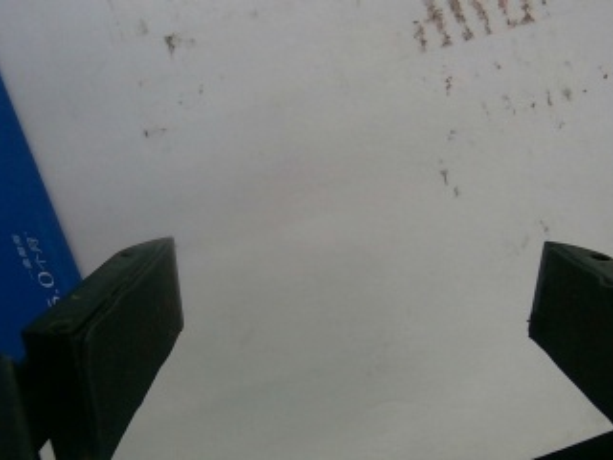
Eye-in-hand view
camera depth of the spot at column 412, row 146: 204 millimetres
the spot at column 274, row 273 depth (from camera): 203 millimetres
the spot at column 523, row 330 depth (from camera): 217 millimetres
